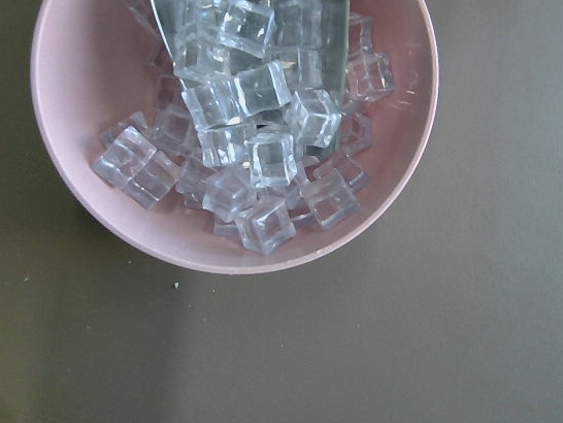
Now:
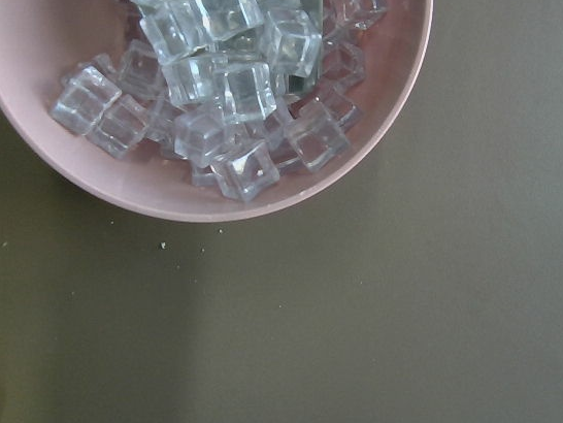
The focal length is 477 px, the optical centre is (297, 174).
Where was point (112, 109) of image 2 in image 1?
[147, 165]
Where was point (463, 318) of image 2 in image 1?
[449, 362]
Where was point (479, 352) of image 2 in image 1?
[463, 394]
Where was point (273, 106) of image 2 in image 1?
[295, 171]
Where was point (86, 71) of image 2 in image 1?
[126, 131]
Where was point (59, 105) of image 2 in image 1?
[102, 161]
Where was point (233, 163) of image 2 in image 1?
[257, 220]
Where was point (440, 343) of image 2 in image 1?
[428, 384]
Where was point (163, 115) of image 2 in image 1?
[190, 170]
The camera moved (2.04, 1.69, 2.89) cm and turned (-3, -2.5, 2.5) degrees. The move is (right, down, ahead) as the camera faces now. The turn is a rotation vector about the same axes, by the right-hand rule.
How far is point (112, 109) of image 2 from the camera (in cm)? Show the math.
In image 1: (147, 165)
Lens distortion: small
Corrected for the turn = (147, 165) rotated by (3, 2.5, -2.5) degrees = (169, 146)
Shift in x = 169 - 112 = 57 px
Pixels from centre = 169 - 297 = -128 px
Depth = (focal length * move right - pixels from centre * move ahead) / shift = (477 * 2.04 - (-128) * 2.89) / 57 = (973.08 - (-369.92)) / 57 = 1343 / 57 = 23.6 cm
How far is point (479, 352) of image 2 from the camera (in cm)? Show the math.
In image 1: (463, 394)
Lens distortion: small
Corrected for the turn = (463, 394) rotated by (3, 2.5, -2.5) degrees = (492, 360)
Shift in x = 492 - 479 = 13 px
Pixels from centre = 492 - 297 = 195 px
Depth = (focal length * move right - pixels from centre * move ahead) / shift = (477 * 2.04 - 195 * 2.89) / 13 = (973.08 - 563.55) / 13 = 409.53 / 13 = 31.5 cm
